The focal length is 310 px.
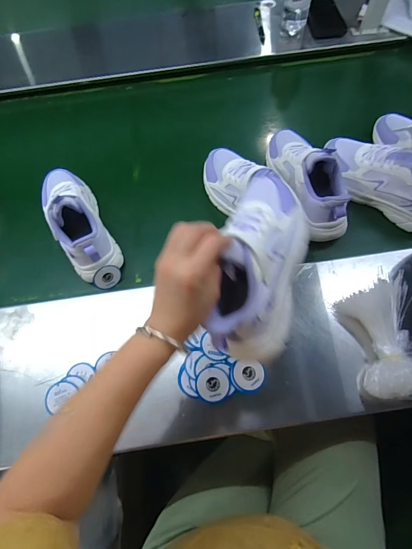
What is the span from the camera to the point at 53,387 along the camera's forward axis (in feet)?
1.509

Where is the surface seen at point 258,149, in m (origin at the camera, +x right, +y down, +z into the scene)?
(0.111, -0.266, 0.666)

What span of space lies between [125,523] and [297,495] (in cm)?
57.1

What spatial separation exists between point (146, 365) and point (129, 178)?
0.456 metres

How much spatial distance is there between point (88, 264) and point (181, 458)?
666mm

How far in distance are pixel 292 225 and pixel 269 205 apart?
1.52 inches

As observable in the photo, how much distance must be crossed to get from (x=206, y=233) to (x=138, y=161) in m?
0.436

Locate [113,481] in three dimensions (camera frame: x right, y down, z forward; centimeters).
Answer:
(-20.5, 45.7, 70.0)

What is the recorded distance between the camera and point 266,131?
2.251 feet

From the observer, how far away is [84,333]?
0.502 meters

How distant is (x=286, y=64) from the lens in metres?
0.772

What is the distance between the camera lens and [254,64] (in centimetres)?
82.2

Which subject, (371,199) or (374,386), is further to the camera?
(371,199)

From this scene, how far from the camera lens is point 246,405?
1.907 feet

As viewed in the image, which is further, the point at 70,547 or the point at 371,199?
the point at 371,199

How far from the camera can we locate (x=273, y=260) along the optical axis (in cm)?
36.6

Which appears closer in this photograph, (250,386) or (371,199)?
(250,386)

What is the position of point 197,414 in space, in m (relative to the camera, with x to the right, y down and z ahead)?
(-0.015, 0.261, 0.592)

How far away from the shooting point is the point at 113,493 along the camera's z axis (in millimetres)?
688

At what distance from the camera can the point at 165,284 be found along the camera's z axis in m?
0.298

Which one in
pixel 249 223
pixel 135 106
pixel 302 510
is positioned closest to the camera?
pixel 249 223

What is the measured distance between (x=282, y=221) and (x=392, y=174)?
274mm

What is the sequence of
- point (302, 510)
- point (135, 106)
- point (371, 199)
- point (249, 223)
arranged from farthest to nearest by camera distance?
point (135, 106)
point (371, 199)
point (302, 510)
point (249, 223)
